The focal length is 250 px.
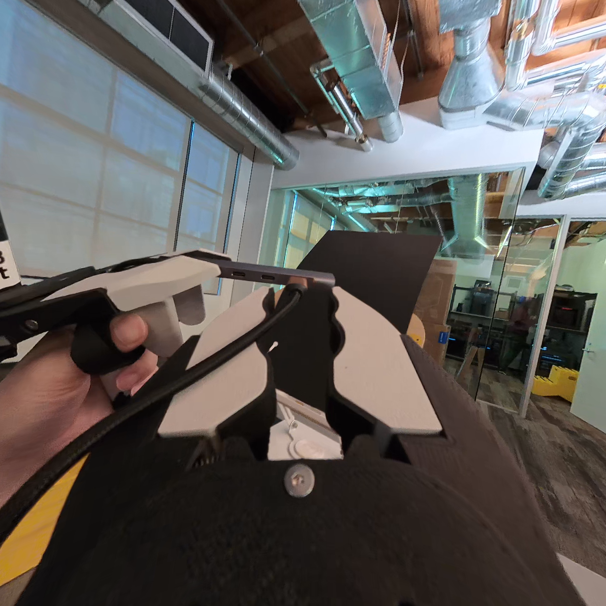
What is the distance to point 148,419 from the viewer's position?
0.215ft

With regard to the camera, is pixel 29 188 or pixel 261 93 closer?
pixel 29 188

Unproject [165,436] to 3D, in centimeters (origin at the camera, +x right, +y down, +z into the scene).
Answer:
(-3.3, 3.2, 6.2)

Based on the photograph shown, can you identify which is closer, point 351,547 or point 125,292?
point 351,547

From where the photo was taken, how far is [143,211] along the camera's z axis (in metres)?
2.783

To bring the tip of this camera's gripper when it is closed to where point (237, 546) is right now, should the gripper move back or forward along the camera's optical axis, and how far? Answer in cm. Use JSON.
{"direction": "back", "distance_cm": 10.3}

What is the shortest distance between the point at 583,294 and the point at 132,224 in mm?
6468

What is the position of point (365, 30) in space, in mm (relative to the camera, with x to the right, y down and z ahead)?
(403, -1753, 1635)

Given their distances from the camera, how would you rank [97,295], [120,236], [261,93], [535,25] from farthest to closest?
[261,93] → [120,236] → [535,25] → [97,295]

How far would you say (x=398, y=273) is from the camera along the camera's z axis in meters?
0.508

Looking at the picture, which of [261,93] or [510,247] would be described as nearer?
[261,93]

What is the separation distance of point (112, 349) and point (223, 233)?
381.1cm

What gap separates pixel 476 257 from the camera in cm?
428.6

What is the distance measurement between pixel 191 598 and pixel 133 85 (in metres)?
3.692

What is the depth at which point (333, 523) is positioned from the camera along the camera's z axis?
0.146 feet

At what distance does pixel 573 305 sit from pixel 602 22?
4174 millimetres

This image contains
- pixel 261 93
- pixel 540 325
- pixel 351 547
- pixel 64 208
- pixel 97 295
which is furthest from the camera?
pixel 261 93

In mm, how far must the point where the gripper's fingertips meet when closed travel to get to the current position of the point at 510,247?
4951

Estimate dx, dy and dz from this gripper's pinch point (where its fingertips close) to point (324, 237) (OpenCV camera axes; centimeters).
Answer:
(6.0, -17.0, 53.6)

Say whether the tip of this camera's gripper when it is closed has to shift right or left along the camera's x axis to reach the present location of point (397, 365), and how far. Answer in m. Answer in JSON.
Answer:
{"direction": "right", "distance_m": 0.032}

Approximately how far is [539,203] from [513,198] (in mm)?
631

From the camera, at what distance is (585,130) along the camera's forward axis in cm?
190.9

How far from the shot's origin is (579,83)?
1.846 metres

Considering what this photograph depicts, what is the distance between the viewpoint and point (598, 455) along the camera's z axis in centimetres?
237.2

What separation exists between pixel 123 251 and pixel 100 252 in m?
0.197

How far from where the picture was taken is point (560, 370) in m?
4.065

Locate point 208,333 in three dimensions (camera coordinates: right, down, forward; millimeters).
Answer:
(-35, 11, 95)
